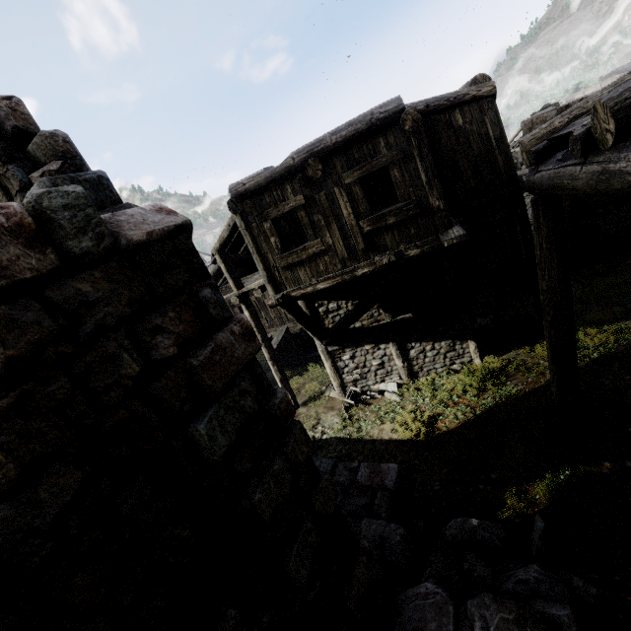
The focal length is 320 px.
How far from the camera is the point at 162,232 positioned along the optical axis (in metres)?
2.40

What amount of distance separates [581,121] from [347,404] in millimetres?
9853

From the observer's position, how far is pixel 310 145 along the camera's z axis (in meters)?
7.19

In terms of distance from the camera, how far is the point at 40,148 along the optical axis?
8.86ft

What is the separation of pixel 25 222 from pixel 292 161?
6.48 meters

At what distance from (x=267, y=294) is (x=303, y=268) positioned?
5902mm

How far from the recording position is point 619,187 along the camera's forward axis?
287 centimetres

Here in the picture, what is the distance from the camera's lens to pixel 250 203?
7.90 metres

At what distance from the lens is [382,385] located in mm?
11516

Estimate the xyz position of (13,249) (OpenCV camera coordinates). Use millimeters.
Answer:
(-1583, -343, 1652)

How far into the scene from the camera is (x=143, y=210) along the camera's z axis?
8.23 feet

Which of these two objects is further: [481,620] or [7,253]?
[481,620]

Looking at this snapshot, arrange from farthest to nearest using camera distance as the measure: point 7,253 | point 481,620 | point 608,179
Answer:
point 481,620 > point 608,179 > point 7,253

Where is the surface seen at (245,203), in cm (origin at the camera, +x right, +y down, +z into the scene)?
(-177, -281, 791)

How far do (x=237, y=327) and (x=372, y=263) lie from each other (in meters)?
5.62

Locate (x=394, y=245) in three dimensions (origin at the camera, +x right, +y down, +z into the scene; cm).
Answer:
(193, -169, 767)

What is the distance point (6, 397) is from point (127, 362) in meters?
0.59

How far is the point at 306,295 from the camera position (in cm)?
849

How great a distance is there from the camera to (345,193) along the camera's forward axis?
292 inches

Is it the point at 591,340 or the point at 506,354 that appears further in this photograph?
the point at 506,354

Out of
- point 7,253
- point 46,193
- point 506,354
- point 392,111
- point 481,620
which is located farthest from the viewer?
point 506,354

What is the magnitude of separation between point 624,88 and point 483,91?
21.7 ft

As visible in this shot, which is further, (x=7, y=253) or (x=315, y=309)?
(x=315, y=309)
